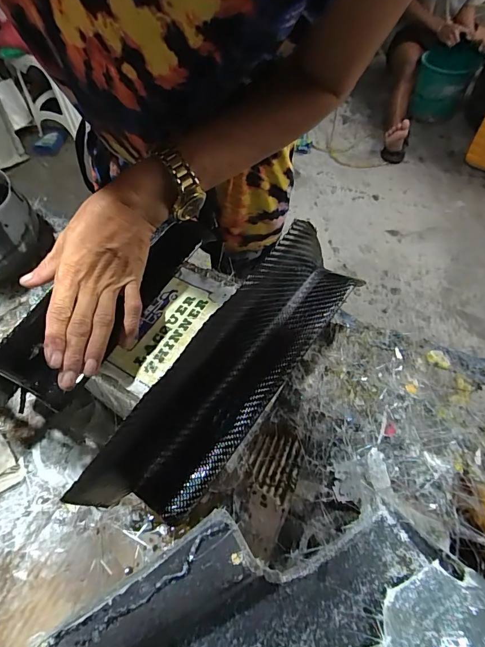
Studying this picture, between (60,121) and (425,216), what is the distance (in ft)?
6.371

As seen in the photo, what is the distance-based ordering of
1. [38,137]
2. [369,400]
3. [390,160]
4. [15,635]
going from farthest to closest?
[38,137] → [390,160] → [369,400] → [15,635]

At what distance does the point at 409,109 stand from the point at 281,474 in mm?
2136

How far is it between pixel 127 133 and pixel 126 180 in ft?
0.309

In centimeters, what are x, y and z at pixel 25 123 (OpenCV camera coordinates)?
(-121.8, -111.9, 200.0)

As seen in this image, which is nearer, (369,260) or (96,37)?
(96,37)

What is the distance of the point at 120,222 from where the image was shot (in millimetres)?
318

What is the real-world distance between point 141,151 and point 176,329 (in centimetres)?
20.9

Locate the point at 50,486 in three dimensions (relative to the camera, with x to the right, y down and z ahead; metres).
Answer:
(-0.209, 0.177, 0.389)

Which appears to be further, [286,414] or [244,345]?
[286,414]

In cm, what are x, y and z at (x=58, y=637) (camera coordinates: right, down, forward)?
(-12.1, 20.5, 23.4)

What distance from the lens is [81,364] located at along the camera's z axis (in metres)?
0.297

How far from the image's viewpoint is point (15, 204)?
0.498 metres

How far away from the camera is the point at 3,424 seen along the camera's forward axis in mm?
427

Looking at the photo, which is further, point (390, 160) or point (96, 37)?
point (390, 160)

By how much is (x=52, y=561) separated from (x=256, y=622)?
210mm

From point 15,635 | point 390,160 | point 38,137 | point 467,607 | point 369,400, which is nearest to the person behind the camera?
point 467,607

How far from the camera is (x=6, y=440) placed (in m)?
0.412

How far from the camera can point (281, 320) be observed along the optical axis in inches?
13.04

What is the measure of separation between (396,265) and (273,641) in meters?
1.408

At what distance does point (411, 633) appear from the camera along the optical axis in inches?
8.81

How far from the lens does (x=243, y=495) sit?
376 millimetres

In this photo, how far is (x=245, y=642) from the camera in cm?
26.3
